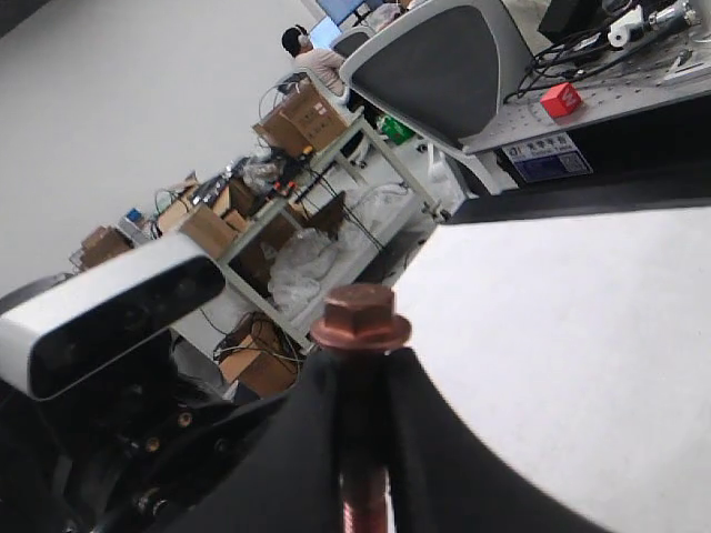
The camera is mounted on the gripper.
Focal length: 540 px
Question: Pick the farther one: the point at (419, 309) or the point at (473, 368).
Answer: The point at (419, 309)

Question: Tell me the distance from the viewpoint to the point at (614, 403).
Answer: Approx. 404 mm

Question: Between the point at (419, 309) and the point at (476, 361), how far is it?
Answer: Approx. 155 mm

